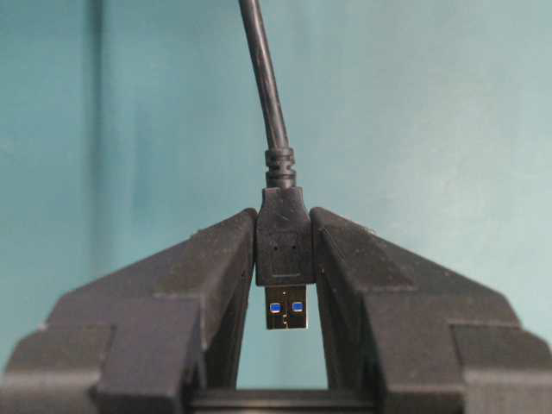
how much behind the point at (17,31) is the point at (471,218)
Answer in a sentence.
Depth-wise, the point at (471,218) exceeds the point at (17,31) by 2.3 inches.

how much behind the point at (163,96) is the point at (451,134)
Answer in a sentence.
Depth-wise, the point at (451,134) exceeds the point at (163,96) by 1.3 inches.

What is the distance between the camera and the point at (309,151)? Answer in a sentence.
The photo places the point at (309,151) at a depth of 9.1 inches.

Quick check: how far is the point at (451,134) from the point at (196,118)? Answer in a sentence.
The actual distance between the point at (451,134) and the point at (196,118) is close to 4.5 inches.

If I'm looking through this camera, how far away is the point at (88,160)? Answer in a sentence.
The point at (88,160) lies at roughly 8.3 inches from the camera.

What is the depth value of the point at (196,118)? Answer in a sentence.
The distance between the lens and the point at (196,118) is 8.6 inches.

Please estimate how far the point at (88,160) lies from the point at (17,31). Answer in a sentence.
The vector from the point at (88,160) to the point at (17,31) has a length of 2.1 inches.

